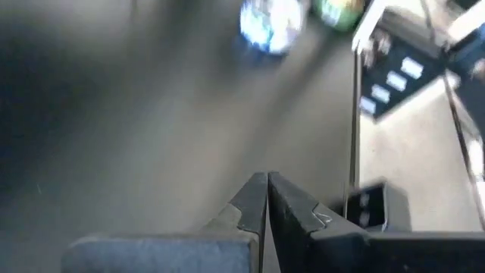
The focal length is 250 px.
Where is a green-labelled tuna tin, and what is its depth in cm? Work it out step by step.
Location: (339, 12)
Edges: (319, 15), (360, 15)
Span in pixels = 360 - 319 = 41 px
Real span ~ 7.2 cm
Depth = focal length * real span / span in pixels = 250 * 7.2 / 41 = 43.9 cm
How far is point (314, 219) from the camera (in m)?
0.06
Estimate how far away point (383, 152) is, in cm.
160.3
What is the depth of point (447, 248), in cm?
3.5
